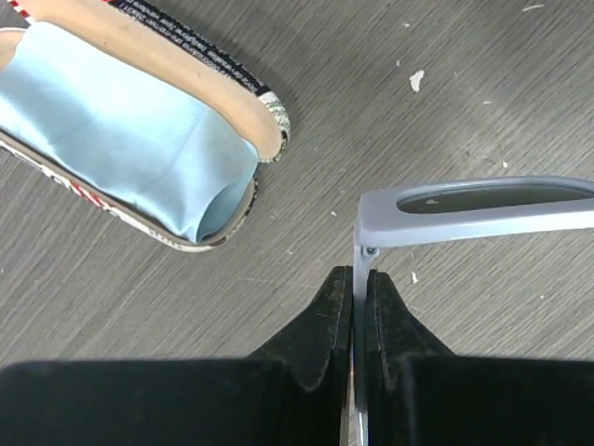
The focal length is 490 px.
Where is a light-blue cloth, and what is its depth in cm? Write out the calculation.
Position in the image: (115, 128)
Edges: (8, 64), (240, 198)
Span in the image = √((240 − 8)² + (198 − 64)²) = 268 px
Physical span ≈ 13.6 cm
Distance = focal length × physical span ÷ span in the image = 490 × 13.6 ÷ 268 = 24.9 cm
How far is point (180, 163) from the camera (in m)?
0.242
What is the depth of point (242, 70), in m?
0.206
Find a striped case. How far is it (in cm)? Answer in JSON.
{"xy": [140, 26], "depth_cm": 20.2}
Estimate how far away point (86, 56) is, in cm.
24.4
